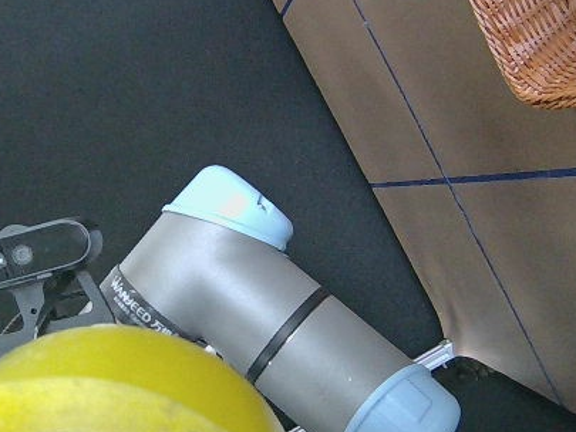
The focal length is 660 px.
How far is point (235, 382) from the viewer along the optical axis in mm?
129

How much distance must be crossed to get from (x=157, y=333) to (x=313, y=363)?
28.5 cm

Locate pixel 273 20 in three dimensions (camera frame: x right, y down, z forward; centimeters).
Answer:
(-3.1, -40.8, 138.3)

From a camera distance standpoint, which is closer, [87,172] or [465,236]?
[465,236]

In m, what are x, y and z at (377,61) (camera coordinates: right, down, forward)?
(0.136, -0.236, 1.030)

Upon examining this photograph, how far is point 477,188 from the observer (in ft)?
3.069

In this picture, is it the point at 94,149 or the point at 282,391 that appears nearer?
the point at 282,391

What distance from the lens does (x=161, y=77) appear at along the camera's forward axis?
1.358m

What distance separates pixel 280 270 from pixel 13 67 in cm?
108.6

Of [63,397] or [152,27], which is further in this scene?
[152,27]

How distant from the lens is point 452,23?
0.770 m

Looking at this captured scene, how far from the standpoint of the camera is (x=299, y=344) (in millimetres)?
414

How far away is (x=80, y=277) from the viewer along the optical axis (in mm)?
329

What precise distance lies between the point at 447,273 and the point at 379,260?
0.713ft

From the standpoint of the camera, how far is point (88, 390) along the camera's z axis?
102 millimetres

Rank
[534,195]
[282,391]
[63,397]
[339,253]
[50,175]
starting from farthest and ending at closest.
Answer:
[339,253], [50,175], [534,195], [282,391], [63,397]

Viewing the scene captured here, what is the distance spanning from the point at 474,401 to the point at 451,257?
265 mm

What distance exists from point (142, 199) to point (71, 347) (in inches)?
50.28

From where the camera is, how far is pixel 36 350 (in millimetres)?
120

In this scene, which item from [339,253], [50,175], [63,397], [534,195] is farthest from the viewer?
[339,253]

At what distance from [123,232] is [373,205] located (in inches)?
21.12

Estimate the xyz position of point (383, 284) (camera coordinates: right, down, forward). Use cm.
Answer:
(20.5, 15.0, 144.4)

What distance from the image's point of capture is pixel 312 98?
1.403 meters
